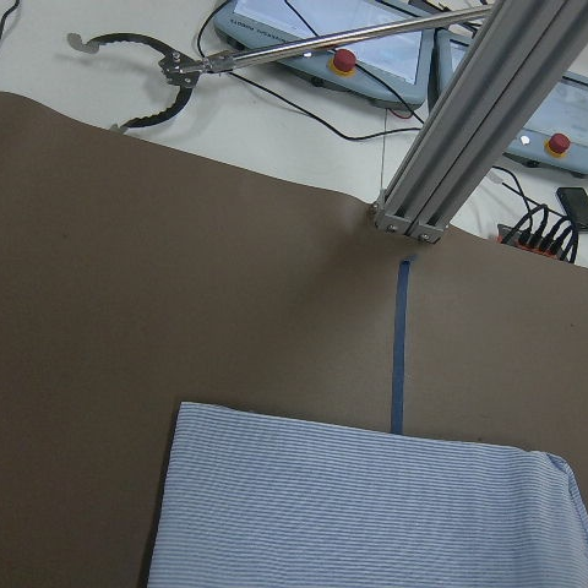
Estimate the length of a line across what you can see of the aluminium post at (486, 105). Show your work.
Physical size ≈ 6.6 cm
Opposite edges: (452, 79), (519, 131)
Apparent size = √((519 - 452)² + (131 - 79)²) = 85 px
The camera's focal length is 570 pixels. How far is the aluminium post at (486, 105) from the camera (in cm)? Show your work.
Distance = focal length × physical size / apparent size = 570 × 6.6 / 85 = 44.3 cm
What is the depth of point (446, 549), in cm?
41.1
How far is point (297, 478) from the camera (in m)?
0.40
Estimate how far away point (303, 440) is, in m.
0.42
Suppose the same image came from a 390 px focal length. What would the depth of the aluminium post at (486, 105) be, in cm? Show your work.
Distance = focal length × physical size / apparent size = 390 × 6.6 / 85 = 30.3 cm
